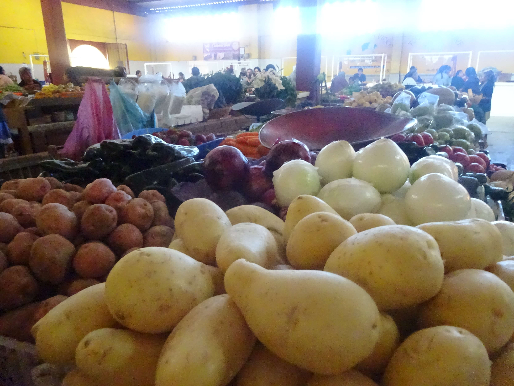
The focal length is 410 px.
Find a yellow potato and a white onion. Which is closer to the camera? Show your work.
Yellow potato: at (306, 316), depth ≈ 34.9 cm
White onion: at (437, 199), depth ≈ 52.9 cm
Depths: 34.9 < 52.9
Closer: yellow potato
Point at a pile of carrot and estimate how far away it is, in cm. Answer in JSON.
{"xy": [247, 144], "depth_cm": 102.8}
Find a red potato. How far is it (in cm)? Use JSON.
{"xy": [51, 258], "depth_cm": 54.3}
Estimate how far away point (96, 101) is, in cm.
134.3
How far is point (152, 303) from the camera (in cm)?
38.6
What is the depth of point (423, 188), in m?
0.545
